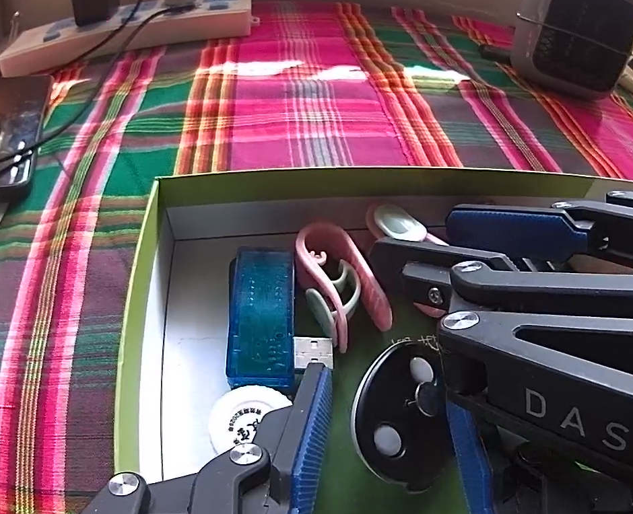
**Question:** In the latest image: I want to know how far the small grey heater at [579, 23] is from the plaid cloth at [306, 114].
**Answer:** About 256 millimeters, straight-line.

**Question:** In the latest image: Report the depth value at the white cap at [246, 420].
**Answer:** Looks like 110 millimeters.

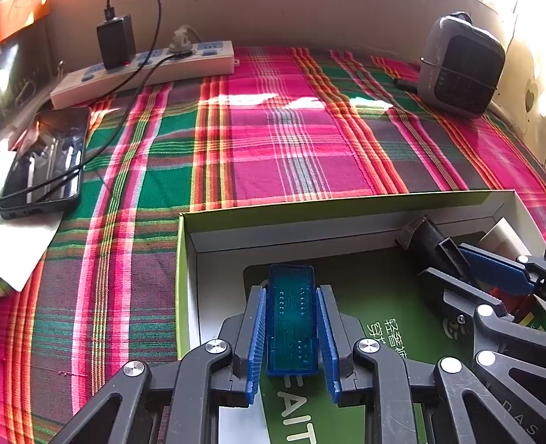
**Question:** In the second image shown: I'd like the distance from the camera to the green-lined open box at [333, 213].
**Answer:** Close to 140 millimeters.

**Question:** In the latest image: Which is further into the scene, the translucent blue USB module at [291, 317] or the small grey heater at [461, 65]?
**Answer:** Farther: the small grey heater

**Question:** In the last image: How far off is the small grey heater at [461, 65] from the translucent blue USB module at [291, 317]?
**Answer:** Around 344 millimeters, point to point.

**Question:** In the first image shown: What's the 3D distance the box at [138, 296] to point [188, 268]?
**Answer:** approx 43 millimeters

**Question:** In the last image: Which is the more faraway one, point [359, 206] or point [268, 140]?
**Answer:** Point [268, 140] sits farther back.

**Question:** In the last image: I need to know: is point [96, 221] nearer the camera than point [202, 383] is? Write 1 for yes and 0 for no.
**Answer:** 0

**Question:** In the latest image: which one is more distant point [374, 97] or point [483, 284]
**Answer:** Point [374, 97] lies farther out.

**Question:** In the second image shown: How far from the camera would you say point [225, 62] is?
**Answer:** I'd say 282 millimeters.

